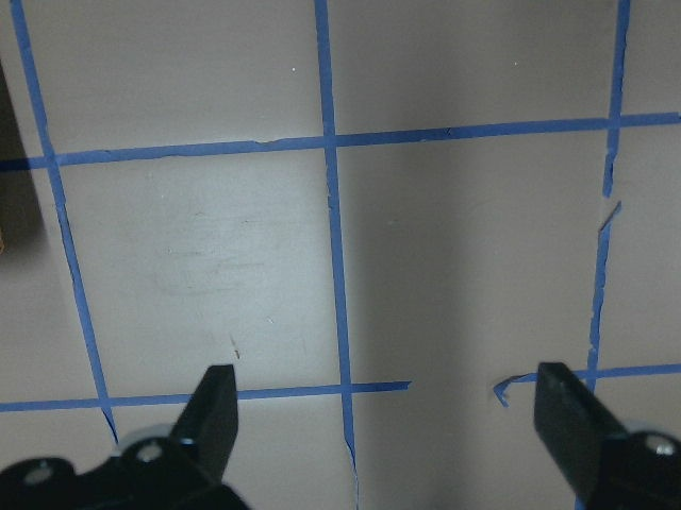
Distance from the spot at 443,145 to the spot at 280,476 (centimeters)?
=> 35.3 centimeters
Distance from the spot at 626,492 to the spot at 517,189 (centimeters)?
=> 35.9 centimeters
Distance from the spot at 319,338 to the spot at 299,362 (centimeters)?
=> 3.1 centimeters
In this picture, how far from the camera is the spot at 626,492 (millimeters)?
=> 93 millimeters
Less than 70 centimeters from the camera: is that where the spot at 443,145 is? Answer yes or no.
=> yes
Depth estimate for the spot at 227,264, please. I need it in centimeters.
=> 43.8 centimeters
